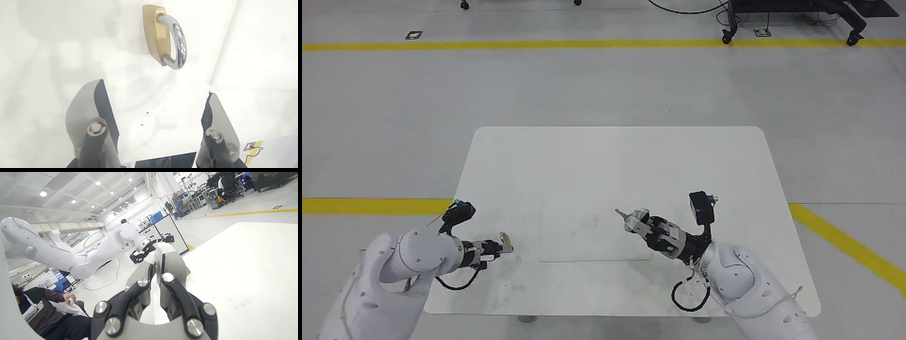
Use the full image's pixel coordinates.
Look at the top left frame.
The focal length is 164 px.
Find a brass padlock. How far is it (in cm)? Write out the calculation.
Position in the image: (157, 34)
Opposite edges: (158, 5), (172, 68)
Size in the image = sqrt((172 - 158)^2 + (68 - 5)^2) = 65 px
Actual size: about 4.7 cm
Distance = focal length * actual size / size in the image = 164 * 4.7 / 65 = 11.9 cm
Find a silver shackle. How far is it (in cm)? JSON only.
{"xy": [178, 42], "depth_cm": 10.1}
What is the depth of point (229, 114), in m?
0.263
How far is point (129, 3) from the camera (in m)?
0.135
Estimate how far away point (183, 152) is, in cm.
27.6
